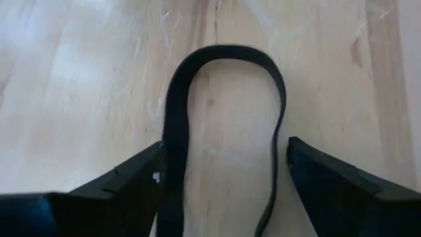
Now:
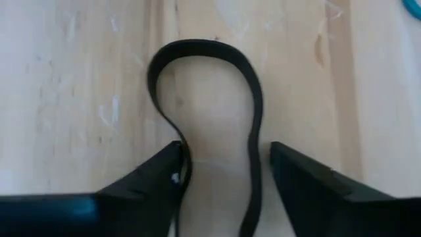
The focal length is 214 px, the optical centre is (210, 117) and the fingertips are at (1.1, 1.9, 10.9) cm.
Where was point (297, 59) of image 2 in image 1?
[332, 62]
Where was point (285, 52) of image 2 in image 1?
[319, 57]
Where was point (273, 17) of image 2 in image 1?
[304, 23]
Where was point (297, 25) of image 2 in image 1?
[333, 31]
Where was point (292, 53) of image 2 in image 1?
[327, 57]
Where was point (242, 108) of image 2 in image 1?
[269, 107]
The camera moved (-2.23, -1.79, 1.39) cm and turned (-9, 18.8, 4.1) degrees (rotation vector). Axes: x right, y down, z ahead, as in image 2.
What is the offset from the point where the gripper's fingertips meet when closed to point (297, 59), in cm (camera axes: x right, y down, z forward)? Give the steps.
Match in image 1: (332, 62)
Lens distortion: small
Without the rotation = (332, 62) rotated by (9, -18.8, -4.1) degrees = (250, 27)
Parallax in x = 250 - 297 = -47 px
Pixels from centre = 250 - 210 = 40 px
Depth = (focal length * move right - pixels from centre * move ahead) / parallax = (214 * (-2.23) - 40 * 1.39) / (-47) = (-477.22 - 55.6) / (-47) = -532.82 / (-47) = 11.3 cm
Right of the camera = (x - centre x) * depth / focal length = (297 - 210) * 11.3 / 214 = 4.6 cm
Down from the camera = (y - centre y) * depth / focal length = (59 - 117) * 11.3 / 214 = -3.1 cm
Offset = (right, down, depth) - fingertips = (4.6, -3.1, 11.3) - (1.1, 1.9, 10.9) = (3.5, -5.0, 0.4) cm
Between the fingers? no
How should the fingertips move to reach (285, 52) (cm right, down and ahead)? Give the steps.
Match in image 1: (319, 57)
Lens distortion: small
Without the rotation = (319, 57) rotated by (9, -18.8, -4.1) degrees = (239, 22)
Parallax in x = 239 - 285 = -46 px
Pixels from centre = 239 - 210 = 29 px
Depth = (focal length * move right - pixels from centre * move ahead) / parallax = (214 * (-2.23) - 29 * 1.39) / (-46) = (-477.22 - 40.31) / (-46) = -517.53 / (-46) = 11.3 cm
Right of the camera = (x - centre x) * depth / focal length = (285 - 210) * 11.3 / 214 = 4.0 cm
Down from the camera = (y - centre y) * depth / focal length = (52 - 117) * 11.3 / 214 = -3.4 cm
Offset = (right, down, depth) - fingertips = (4.0, -3.4, 11.3) - (1.1, 1.9, 10.9) = (2.9, -5.3, 0.4) cm
Between the fingers? no
